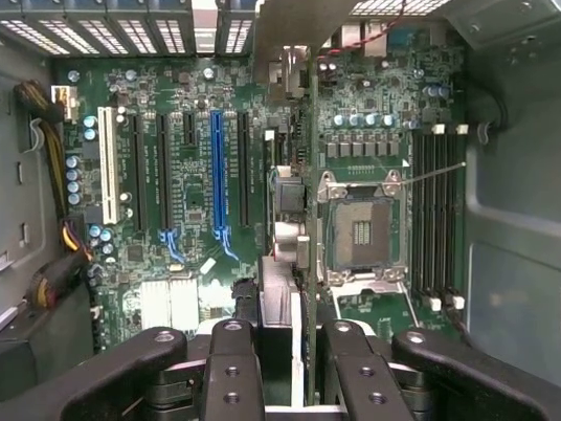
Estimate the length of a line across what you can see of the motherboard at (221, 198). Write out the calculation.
True size ≈ 26.5 cm
Edges: (72, 211), (408, 183)
Size in pixels = √((408 - 72)² + (211 - 183)²) = 337 px
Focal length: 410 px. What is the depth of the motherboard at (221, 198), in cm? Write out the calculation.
Depth = focal length · true size / size in pixels = 410 · 26.5 / 337 = 32.2 cm
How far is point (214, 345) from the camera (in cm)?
9.9
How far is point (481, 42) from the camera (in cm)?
27.5
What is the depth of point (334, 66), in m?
0.316
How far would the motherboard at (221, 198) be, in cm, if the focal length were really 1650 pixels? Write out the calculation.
Depth = focal length · true size / size in pixels = 1650 · 26.5 / 337 = 129.7 cm
